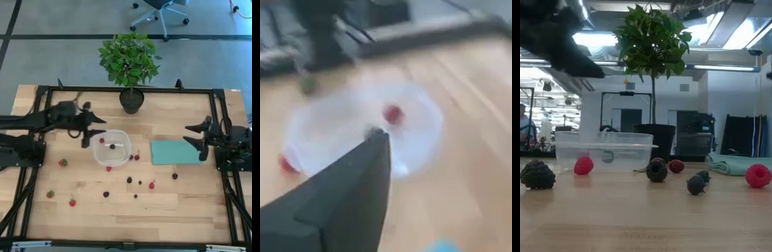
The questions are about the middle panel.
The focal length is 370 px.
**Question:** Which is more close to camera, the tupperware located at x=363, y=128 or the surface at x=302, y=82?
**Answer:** tupperware located at x=363, y=128

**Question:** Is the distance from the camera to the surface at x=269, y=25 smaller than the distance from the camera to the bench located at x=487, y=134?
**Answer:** No

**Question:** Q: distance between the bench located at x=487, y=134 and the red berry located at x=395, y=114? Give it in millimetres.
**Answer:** 122

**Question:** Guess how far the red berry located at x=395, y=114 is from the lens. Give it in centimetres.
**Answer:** 49.2

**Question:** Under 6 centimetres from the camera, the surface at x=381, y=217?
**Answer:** No

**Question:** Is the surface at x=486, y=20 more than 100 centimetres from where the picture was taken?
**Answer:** No

